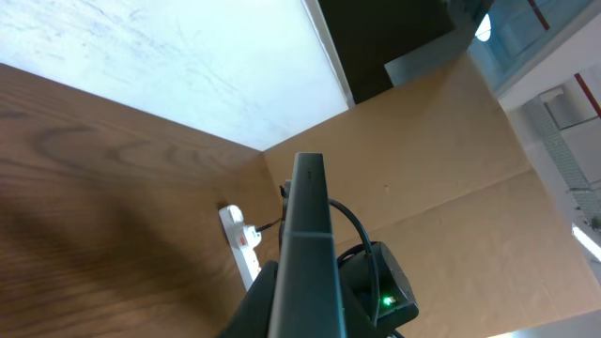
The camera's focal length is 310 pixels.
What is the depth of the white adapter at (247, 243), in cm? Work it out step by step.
True size ≈ 6.5 cm
Opposite edges: (232, 249), (260, 239)
Size in pixels = sqrt((260 - 232)^2 + (249 - 239)^2) = 30 px
Depth = focal length * true size / size in pixels = 310 * 6.5 / 30 = 67.2 cm
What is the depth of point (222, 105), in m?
0.682
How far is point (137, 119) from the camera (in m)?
0.553
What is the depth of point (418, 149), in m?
0.962
